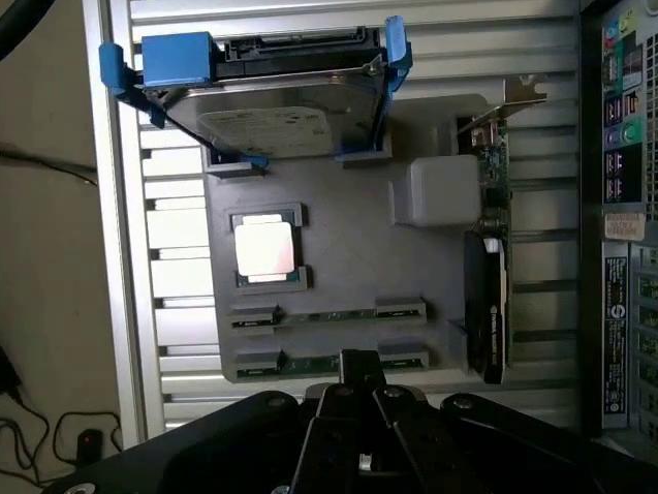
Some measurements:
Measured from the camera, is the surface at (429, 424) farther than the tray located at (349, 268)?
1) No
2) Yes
1
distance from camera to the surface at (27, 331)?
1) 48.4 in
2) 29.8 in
1
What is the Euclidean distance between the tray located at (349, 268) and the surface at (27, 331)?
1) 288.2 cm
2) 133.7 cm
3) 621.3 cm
2
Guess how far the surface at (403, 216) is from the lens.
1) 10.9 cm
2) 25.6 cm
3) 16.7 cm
2
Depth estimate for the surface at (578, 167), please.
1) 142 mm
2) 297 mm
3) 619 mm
2
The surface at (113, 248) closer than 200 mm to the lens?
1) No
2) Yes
1
